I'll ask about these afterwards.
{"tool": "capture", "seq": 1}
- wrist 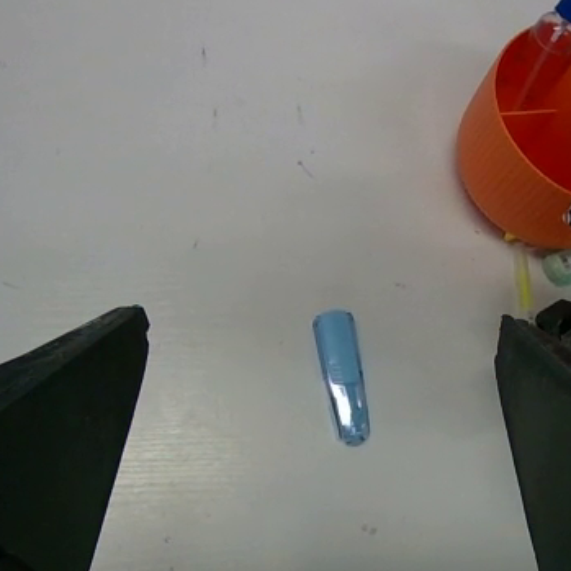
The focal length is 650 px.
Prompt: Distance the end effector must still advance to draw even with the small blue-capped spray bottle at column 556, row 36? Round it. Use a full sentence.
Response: Looking down the gripper's axis, the fingertips are behind the small blue-capped spray bottle at column 556, row 36 by 12 inches.

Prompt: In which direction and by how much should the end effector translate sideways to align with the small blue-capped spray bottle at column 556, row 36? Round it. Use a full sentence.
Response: I need to move sideways to line up with the small blue-capped spray bottle at column 556, row 36, and the move is 6 inches right.

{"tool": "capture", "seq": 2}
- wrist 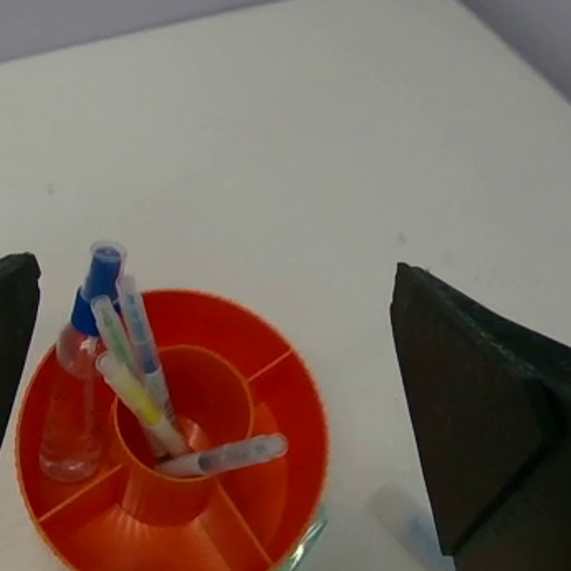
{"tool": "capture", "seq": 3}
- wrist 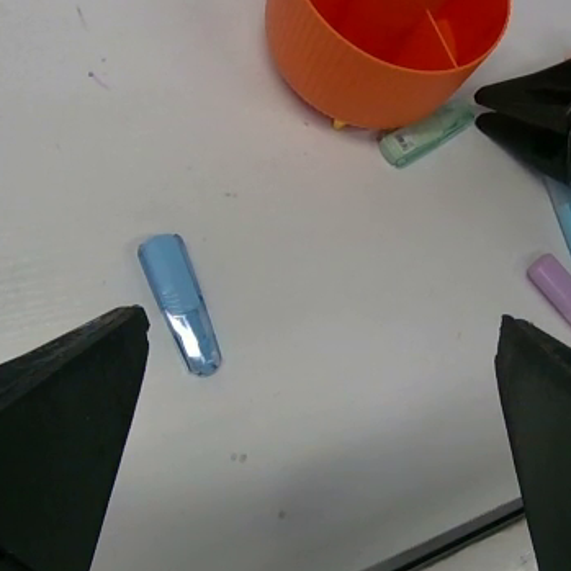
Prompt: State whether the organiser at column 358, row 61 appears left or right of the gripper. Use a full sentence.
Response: With the gripper as reference, the organiser at column 358, row 61 sits to the right.

